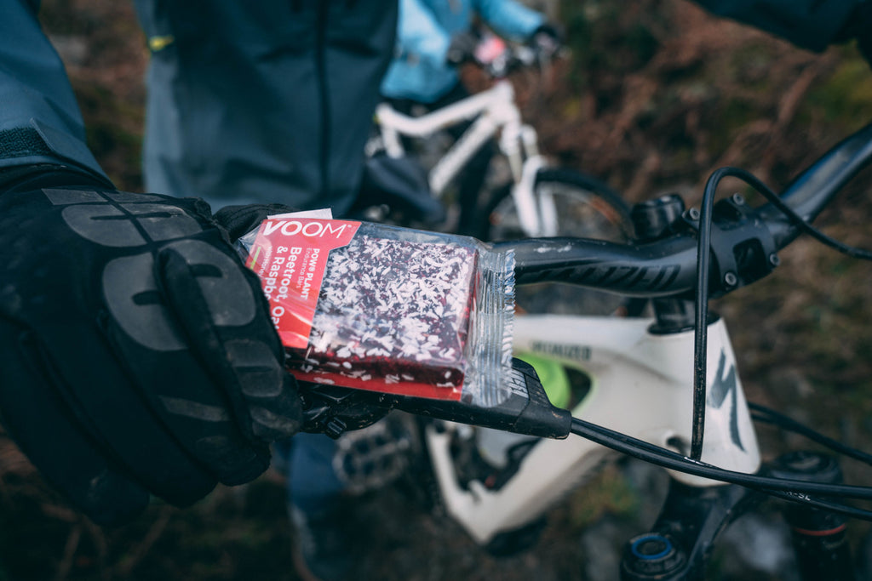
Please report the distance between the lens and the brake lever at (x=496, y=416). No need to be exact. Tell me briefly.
Estimated at 25 cm.

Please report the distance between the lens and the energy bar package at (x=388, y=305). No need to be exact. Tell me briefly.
Estimated at 23 cm.

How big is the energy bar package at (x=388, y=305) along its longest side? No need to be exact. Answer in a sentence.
It's 13 cm long.

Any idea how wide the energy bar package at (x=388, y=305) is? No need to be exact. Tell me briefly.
8 cm, roughly.

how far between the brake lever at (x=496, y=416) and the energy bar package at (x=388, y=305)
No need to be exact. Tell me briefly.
Approximately 8 cm.

